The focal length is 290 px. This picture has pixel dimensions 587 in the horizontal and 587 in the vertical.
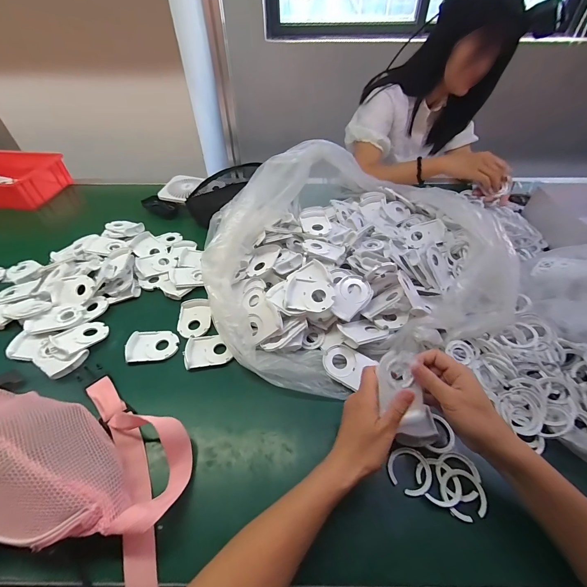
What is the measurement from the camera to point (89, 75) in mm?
1157

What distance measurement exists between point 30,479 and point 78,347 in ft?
0.74

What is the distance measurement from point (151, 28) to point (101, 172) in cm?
64.5

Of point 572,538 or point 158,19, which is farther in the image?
point 158,19

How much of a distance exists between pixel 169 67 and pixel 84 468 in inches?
57.33

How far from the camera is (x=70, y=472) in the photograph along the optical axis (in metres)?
0.32

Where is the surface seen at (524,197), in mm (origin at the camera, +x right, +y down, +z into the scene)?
(628, -263, 768)

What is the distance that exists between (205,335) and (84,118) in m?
1.32

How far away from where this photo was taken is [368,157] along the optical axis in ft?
2.83

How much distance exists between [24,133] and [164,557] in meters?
1.59

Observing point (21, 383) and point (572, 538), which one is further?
point (21, 383)

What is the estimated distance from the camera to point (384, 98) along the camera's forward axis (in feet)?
2.64

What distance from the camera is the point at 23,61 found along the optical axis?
1.04m

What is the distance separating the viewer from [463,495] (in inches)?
13.40

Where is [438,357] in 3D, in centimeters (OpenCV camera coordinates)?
(18.2, 8.0, 36.2)

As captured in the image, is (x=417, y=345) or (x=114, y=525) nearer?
(x=114, y=525)

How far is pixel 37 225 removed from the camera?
116.9 cm

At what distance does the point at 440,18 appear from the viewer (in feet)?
2.36

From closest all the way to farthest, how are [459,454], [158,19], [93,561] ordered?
[93,561] → [459,454] → [158,19]

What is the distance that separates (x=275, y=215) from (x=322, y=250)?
0.17 meters

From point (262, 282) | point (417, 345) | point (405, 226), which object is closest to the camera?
point (417, 345)

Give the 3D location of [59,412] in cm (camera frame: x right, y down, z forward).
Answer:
(-29.8, 15.1, 37.2)

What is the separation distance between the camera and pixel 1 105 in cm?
108.7
